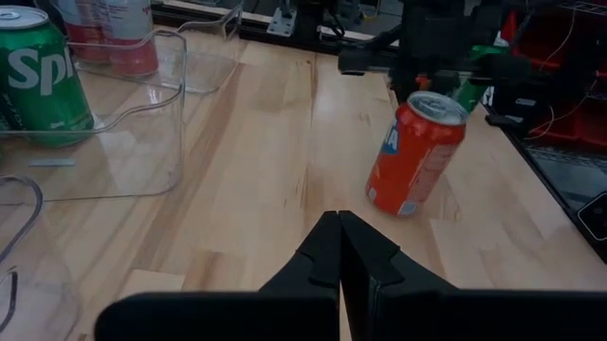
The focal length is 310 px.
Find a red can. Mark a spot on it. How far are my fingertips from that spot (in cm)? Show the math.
Where the fingertips would meet: at (334, 227), depth ~ 11.0 cm
Red can: at (424, 137), depth ~ 26.5 cm
Ahead = object depth - fingertip depth = 26.5 - 11.0 = 15.5 cm
Right of the fingertips ~ 9.2 cm
Down from the fingertips ~ -5.0 cm
Distance = sqrt(ahead**2 + right**2 + down**2) = sqrt(15.5**2 + 9.2**2 + (-5.0)**2) = 18.7 cm
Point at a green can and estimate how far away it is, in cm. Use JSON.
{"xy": [45, 104], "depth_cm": 28.9}
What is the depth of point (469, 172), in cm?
42.0
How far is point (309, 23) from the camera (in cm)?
63.2
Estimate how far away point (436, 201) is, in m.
0.366
